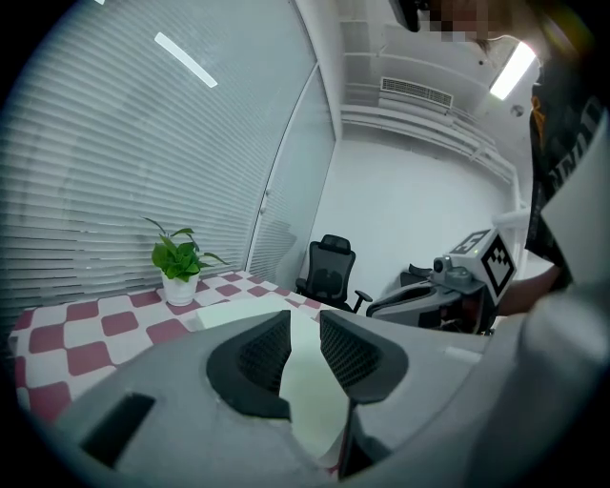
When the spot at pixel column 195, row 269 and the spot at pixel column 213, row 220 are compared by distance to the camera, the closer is the spot at pixel column 195, row 269.
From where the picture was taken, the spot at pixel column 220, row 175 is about 0.49 metres away.
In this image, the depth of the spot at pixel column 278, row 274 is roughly 1.24 metres.
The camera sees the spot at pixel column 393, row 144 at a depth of 1.76 metres.
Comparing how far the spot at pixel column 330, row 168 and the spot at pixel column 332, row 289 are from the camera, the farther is the spot at pixel column 330, row 168.
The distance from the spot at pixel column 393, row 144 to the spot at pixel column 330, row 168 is 1.11 metres.
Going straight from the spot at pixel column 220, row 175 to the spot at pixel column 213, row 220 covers 0.18 metres.
